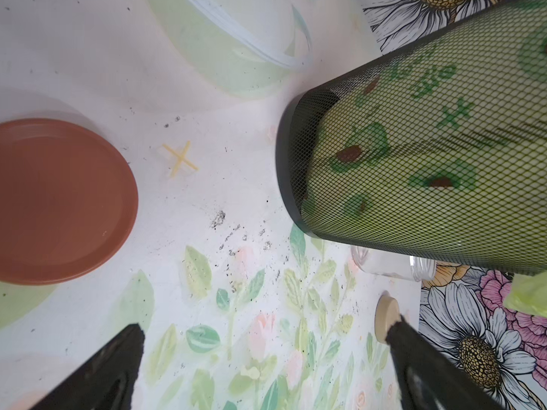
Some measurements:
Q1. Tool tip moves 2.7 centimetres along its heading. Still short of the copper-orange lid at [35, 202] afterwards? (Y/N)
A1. Y

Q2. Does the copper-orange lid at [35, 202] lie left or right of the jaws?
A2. left

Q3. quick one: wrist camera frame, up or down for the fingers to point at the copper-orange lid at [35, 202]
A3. up

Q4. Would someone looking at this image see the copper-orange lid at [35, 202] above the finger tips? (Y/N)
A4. Y

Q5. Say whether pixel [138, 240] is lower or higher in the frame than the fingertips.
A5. higher

